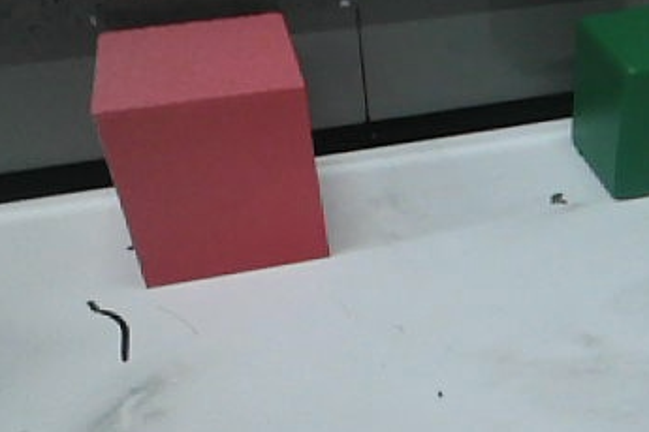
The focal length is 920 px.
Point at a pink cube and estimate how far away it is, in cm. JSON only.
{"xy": [196, 102], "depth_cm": 26.1}
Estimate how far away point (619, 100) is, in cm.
30.8
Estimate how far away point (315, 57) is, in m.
0.341
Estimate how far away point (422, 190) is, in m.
0.337
